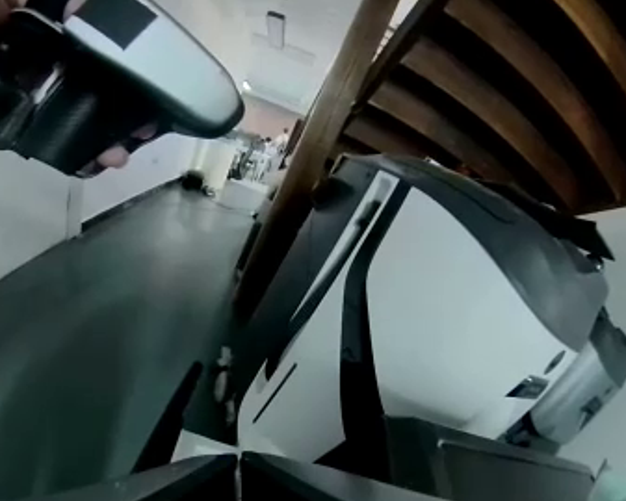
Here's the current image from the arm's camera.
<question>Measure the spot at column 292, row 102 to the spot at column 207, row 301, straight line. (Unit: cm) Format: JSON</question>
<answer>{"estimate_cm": 392.1}</answer>
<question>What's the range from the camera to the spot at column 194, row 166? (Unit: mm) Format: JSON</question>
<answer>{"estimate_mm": 3676}</answer>
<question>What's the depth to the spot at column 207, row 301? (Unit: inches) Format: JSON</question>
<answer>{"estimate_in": 60.8}</answer>
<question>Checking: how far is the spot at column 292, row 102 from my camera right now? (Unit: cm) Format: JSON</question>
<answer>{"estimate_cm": 441.9}</answer>
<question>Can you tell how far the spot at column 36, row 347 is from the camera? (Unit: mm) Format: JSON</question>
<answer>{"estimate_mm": 699}</answer>
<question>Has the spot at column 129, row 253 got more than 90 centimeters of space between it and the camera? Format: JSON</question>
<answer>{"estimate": true}</answer>
